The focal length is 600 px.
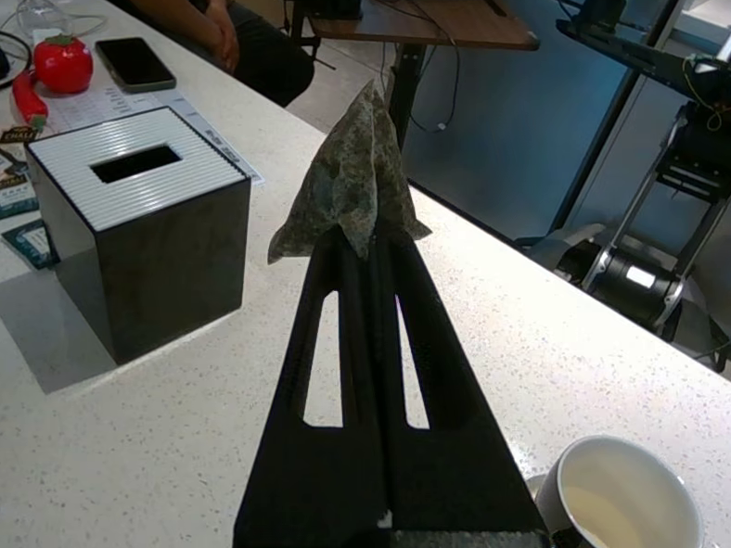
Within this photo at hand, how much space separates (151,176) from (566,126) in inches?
52.89

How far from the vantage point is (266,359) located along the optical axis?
1.797 feet

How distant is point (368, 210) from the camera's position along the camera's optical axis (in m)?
0.12

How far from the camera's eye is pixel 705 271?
61.14 inches

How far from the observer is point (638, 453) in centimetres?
42.3

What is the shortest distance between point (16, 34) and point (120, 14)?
0.607ft

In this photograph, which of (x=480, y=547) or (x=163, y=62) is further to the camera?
(x=163, y=62)

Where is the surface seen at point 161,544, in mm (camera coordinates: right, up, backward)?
(-144, -191, -415)

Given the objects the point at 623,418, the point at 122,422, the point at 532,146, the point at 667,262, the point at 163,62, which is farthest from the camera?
the point at 532,146

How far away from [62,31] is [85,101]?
0.22 meters

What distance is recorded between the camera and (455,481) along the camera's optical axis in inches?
2.91

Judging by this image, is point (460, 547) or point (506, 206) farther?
point (506, 206)

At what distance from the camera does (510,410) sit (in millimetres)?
551

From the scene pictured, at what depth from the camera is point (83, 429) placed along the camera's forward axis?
1.528ft

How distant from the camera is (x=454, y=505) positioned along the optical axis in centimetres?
7.1

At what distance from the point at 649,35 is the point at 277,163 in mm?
1027

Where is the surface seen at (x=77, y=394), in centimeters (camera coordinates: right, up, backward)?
(-24.2, -10.1, -48.6)
